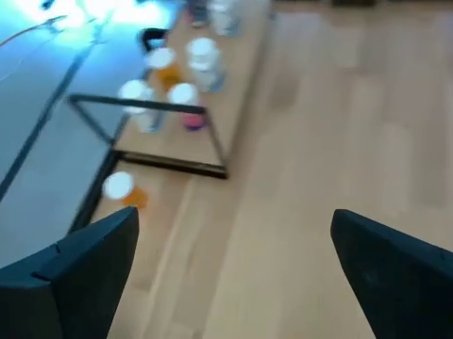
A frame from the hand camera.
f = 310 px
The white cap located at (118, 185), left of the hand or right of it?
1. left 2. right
1. left

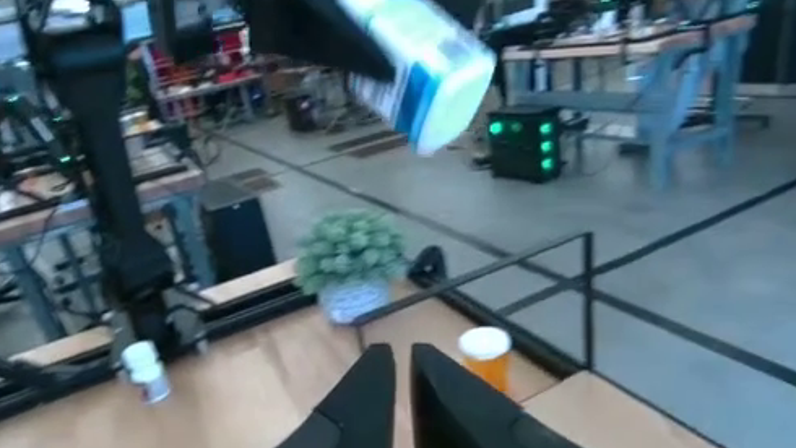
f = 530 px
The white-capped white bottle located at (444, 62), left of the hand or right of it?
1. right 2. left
1. right

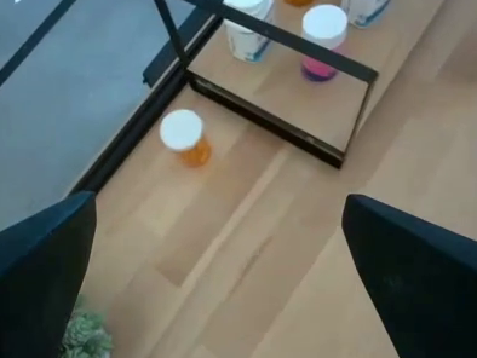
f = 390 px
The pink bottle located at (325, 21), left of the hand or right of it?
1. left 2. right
2. right

